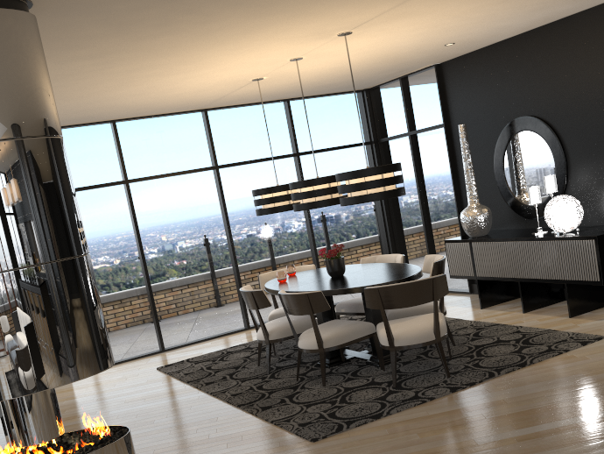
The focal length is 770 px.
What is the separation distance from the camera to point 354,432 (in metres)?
4.96

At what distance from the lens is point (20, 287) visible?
369cm

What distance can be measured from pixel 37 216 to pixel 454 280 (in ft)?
21.7

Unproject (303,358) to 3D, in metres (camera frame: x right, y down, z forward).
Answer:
(0.01, 1.26, 7.37)

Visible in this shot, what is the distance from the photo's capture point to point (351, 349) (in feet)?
24.1

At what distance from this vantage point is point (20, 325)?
3.68m

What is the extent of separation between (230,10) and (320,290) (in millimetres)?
2421

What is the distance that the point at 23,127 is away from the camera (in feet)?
12.3

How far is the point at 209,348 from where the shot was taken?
8.88m

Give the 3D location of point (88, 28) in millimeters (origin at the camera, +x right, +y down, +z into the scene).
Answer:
(-1231, -1141, 4685)

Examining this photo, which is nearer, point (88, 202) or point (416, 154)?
point (88, 202)

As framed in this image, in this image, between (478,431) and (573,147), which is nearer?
(478,431)

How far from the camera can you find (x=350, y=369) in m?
6.58

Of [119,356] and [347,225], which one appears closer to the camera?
[119,356]

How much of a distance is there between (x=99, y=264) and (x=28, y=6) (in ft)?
17.3

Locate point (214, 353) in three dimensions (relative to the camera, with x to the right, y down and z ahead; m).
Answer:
(-0.96, 1.38, 8.43)

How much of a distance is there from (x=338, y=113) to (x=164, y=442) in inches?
230

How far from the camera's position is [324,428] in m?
5.10

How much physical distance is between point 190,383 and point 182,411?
90cm

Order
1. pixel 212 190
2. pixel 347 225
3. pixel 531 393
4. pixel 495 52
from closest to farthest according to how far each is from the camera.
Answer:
pixel 531 393
pixel 495 52
pixel 212 190
pixel 347 225

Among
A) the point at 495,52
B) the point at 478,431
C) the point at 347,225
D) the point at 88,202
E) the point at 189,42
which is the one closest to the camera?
the point at 478,431

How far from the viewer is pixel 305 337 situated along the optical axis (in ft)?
20.9

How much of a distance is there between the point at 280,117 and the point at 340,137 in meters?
0.88
